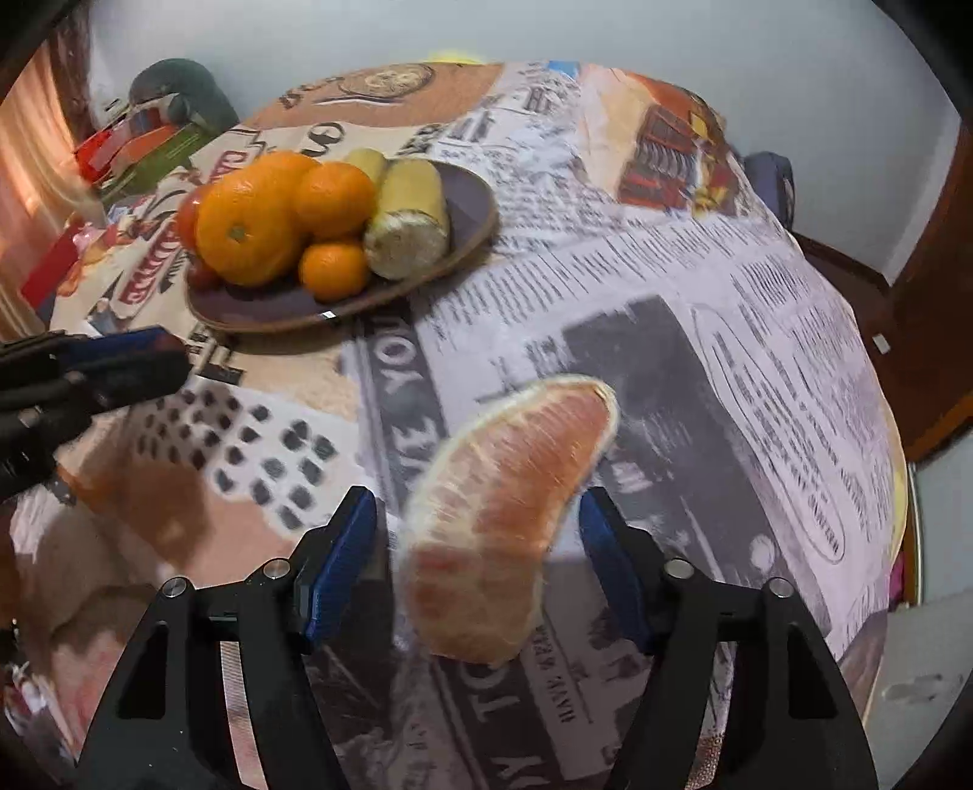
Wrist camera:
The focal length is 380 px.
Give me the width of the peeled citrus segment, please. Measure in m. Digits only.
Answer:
0.044
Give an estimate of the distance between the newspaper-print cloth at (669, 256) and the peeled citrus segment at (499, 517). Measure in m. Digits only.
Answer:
0.166
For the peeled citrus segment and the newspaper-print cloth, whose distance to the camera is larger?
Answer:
newspaper-print cloth
